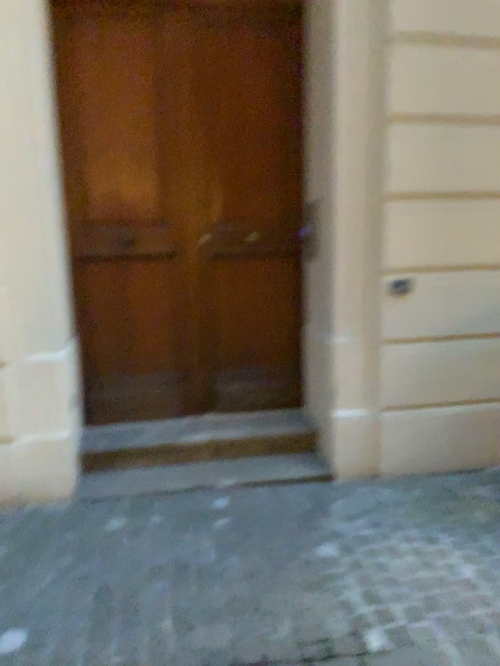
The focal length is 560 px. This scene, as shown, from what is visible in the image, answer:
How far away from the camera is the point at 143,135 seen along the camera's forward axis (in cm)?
317

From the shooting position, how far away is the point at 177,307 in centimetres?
335

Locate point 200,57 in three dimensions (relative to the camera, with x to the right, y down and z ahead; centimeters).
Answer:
(-27, -152, 315)

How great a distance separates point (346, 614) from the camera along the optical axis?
1.99 metres

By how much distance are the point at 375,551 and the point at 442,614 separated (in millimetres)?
410

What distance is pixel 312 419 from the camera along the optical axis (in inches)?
132

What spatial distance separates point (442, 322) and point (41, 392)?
2.11 metres

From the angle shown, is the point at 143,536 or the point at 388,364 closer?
the point at 143,536

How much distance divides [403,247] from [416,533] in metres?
1.41

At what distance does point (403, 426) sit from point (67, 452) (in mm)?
1794

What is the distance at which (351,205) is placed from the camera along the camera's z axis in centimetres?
289

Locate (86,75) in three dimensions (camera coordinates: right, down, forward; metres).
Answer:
(-0.90, -1.38, 3.06)

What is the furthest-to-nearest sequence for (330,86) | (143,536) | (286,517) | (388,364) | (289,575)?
(388,364), (330,86), (286,517), (143,536), (289,575)

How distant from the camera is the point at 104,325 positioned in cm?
328

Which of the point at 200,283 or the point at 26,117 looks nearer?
the point at 26,117

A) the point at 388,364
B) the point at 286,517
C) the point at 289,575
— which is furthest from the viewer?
the point at 388,364

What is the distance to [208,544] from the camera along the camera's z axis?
2404 mm

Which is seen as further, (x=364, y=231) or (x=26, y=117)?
(x=364, y=231)

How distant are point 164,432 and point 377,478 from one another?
1228 mm

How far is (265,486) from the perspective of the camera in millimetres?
2939

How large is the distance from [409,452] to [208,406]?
122 centimetres

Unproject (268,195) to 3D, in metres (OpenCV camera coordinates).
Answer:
(0.12, -0.79, 3.36)

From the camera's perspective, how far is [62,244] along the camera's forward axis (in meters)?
2.72
